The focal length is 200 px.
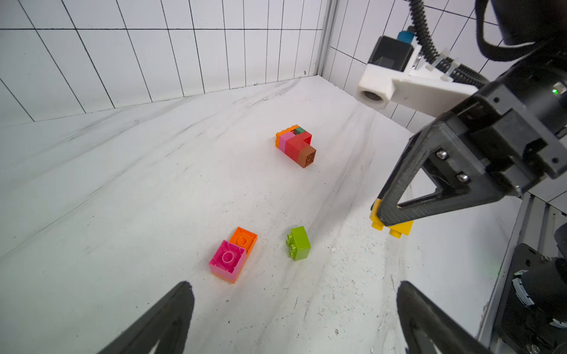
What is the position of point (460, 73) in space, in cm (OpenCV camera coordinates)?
(13.1, -7.7, 15.6)

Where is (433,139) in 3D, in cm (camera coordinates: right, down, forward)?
(9.7, -2.5, 13.9)

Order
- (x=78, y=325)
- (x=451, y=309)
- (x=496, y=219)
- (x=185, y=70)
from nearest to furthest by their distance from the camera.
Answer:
(x=78, y=325) < (x=451, y=309) < (x=496, y=219) < (x=185, y=70)

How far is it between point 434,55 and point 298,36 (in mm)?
623

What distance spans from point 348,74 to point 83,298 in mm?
806

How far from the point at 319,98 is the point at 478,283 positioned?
0.534 metres

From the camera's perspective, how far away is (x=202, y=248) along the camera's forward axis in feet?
0.862

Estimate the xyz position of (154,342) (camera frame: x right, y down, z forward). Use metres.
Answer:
(-0.050, 0.055, 0.071)

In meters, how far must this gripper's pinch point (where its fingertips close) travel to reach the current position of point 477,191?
0.136

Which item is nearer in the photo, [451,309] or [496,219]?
[451,309]

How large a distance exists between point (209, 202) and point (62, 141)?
0.940 feet

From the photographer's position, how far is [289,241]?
27.4 centimetres

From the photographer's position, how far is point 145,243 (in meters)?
0.255

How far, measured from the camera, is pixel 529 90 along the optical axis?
122 millimetres

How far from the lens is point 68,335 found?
0.189 meters

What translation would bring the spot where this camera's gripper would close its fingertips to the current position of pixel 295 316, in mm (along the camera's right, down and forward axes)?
(2, 100, 135)

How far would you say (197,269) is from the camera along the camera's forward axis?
0.245 meters

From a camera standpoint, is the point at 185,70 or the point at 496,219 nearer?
the point at 496,219

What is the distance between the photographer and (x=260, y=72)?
649 mm

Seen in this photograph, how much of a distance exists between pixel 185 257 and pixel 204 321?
2.97 inches

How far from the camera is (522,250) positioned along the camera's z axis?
1.109ft

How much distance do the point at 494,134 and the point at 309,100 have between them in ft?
1.715

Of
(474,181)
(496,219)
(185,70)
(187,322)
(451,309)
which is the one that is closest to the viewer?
(187,322)

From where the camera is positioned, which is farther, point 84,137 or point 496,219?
point 496,219

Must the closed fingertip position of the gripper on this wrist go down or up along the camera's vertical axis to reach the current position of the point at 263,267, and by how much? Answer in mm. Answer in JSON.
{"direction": "down", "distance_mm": 60}

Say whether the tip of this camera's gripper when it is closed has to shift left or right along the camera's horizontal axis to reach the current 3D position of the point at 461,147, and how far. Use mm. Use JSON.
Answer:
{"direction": "right", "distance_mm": 112}

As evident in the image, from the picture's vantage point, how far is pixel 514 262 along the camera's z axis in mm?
322
